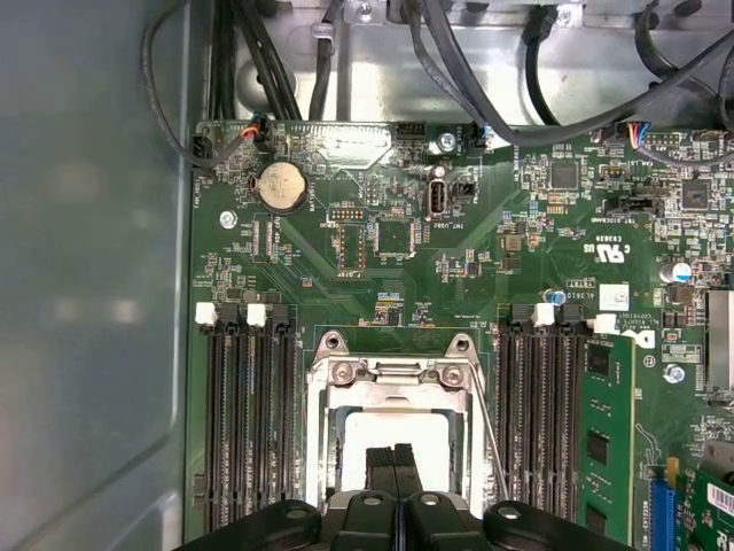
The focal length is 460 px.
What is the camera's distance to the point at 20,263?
0.340 feet

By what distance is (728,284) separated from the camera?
0.196 meters

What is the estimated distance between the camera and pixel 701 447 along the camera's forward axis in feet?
0.639

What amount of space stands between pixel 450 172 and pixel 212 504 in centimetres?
17.5

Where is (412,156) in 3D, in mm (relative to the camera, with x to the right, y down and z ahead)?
(21, -54, 198)

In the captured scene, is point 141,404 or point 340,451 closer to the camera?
point 141,404

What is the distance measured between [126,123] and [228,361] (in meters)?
0.099

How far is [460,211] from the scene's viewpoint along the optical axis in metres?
0.198

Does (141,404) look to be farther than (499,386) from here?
No

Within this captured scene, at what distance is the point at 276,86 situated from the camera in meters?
0.210

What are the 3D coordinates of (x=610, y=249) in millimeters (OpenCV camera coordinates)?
(107, -13, 197)

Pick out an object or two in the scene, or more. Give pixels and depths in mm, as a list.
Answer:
- thin locking lever [493,442]: 191 mm
- cpu cover [396,374]: 190 mm

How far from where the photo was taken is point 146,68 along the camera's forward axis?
0.514 ft

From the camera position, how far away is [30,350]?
0.107 meters

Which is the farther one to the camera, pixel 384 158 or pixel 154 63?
pixel 384 158

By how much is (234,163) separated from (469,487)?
17.2cm

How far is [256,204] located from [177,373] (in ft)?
0.258

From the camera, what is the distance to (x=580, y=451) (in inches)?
7.38
